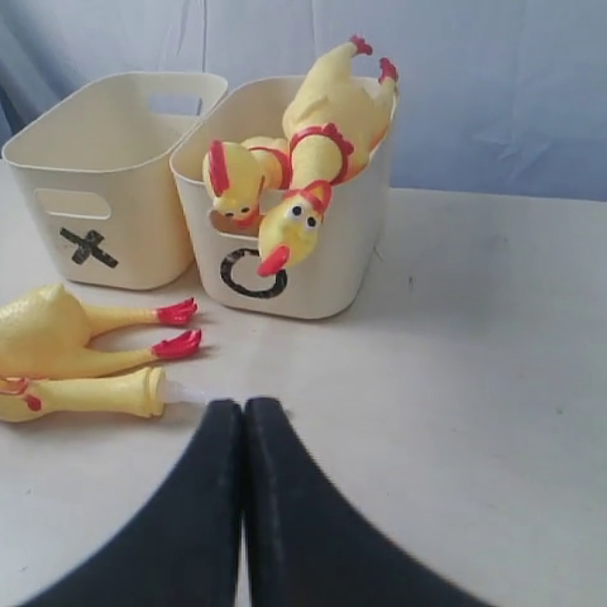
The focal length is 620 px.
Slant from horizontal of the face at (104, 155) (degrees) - 81°
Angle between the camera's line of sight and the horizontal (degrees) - 39°
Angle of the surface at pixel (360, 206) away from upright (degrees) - 5°
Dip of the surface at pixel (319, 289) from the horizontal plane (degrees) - 85°
